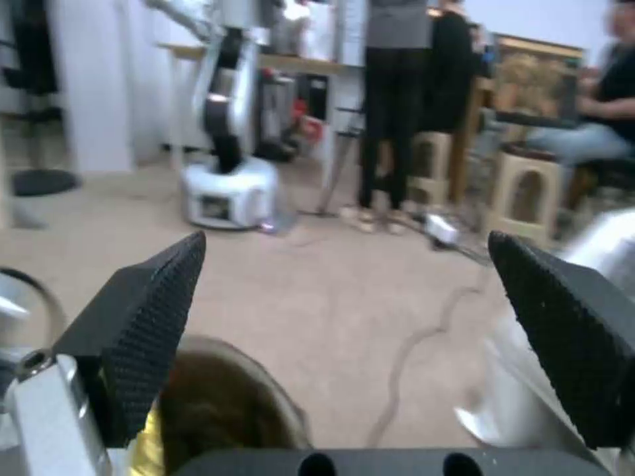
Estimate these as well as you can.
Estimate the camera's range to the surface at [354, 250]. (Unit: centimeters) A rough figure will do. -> 167 cm
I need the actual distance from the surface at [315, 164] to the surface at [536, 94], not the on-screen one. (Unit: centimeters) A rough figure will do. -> 170 cm
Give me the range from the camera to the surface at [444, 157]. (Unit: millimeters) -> 2338 mm
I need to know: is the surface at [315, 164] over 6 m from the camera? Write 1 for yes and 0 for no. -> 0
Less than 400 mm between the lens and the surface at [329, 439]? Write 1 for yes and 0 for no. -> 0
